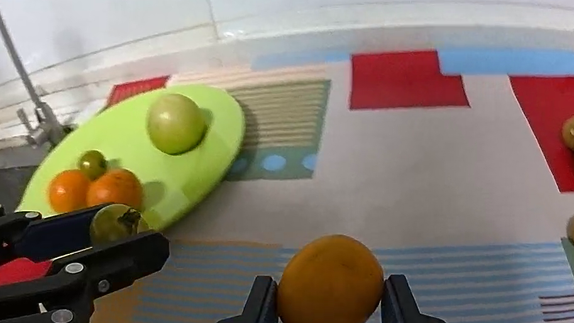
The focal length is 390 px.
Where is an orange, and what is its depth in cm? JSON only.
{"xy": [332, 283], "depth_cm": 10.9}
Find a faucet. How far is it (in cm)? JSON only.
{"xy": [49, 131], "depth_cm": 38.4}
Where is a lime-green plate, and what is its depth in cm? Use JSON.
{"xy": [175, 181], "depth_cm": 28.3}
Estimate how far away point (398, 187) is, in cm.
25.7
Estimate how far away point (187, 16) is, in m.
0.389
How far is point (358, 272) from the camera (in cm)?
11.1
